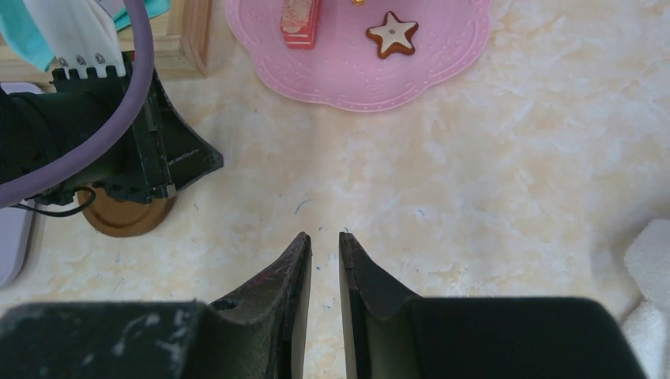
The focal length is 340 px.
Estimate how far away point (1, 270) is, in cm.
33.9
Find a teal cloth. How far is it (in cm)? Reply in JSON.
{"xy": [20, 31], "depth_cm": 31.4}
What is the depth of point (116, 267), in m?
0.326
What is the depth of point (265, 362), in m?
0.055
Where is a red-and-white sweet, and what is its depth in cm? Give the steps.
Pixel: (303, 23)
Edge pixels: (280, 21), (315, 25)
Span in the image = √((315 - 280)² + (25 - 21)²) = 35 px
True span ≈ 3.2 cm
Distance = focal length × true span / span in the image = 340 × 3.2 / 35 = 31.1 cm
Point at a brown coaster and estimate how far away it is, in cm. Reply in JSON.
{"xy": [122, 219], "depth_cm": 32.6}
